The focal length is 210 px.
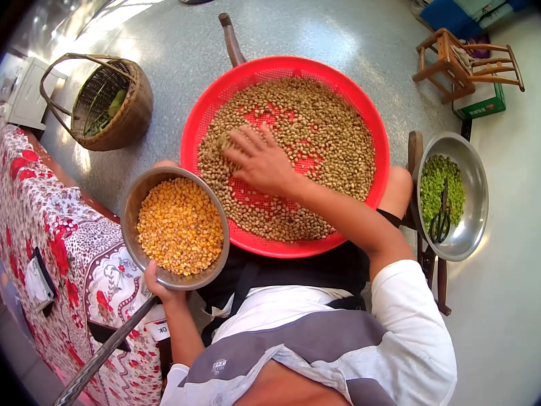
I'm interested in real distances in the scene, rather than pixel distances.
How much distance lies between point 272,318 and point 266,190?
257 mm

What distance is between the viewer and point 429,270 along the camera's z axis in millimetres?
702

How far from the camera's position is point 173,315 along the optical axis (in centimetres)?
36.4

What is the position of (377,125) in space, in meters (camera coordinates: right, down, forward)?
(0.259, -0.192, 0.435)

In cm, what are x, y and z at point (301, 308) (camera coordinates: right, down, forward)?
(5.2, 18.5, 32.9)

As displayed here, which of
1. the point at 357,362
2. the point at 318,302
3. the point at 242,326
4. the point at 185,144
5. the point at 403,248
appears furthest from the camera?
the point at 185,144

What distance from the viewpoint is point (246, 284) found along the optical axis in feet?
1.41

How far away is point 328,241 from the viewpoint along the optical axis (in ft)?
1.49

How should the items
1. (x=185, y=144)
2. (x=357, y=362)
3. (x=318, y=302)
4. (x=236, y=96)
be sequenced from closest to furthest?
1. (x=357, y=362)
2. (x=318, y=302)
3. (x=185, y=144)
4. (x=236, y=96)

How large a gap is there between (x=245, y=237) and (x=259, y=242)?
36 mm

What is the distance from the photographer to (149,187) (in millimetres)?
376

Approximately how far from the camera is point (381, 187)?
17.46 inches

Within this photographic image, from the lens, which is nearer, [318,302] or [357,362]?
[357,362]

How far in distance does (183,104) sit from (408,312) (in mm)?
1068

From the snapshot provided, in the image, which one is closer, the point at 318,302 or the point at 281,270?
the point at 318,302

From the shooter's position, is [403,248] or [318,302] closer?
[403,248]

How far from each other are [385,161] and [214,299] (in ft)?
1.72

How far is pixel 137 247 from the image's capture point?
0.37 m

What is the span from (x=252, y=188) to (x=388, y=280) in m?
0.35

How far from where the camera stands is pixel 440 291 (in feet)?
1.84

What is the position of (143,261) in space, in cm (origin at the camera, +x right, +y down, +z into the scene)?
(-27.7, 12.3, 37.6)

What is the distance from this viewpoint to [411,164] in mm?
526

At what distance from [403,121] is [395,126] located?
0.229 ft
